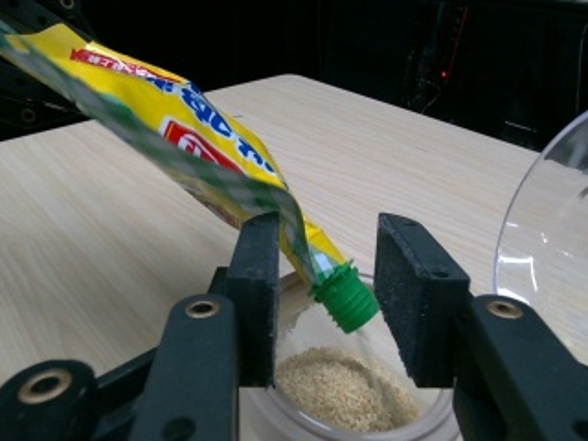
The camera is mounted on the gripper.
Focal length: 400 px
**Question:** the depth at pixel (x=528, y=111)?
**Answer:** 179 cm from the camera.

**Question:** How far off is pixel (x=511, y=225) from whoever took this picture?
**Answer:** Close to 14 cm.

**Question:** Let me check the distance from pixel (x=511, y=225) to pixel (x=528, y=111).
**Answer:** Estimated: 199 cm.

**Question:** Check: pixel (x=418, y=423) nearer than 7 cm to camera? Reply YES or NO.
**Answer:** NO

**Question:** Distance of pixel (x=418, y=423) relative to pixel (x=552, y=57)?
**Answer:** It comes to 197 cm.

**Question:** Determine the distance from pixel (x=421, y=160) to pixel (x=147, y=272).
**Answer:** I'd say 33 cm.

